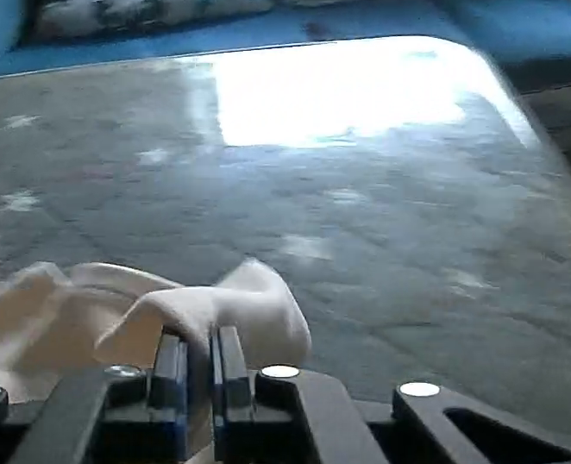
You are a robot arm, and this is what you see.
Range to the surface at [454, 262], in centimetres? 34.1 centimetres
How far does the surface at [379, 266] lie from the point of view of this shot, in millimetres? 342 millimetres
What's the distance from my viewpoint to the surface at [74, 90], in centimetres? 54.1 centimetres
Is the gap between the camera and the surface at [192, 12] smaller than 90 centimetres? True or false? false
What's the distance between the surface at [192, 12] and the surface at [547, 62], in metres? 0.866 metres
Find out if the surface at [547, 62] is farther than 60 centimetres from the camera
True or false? true
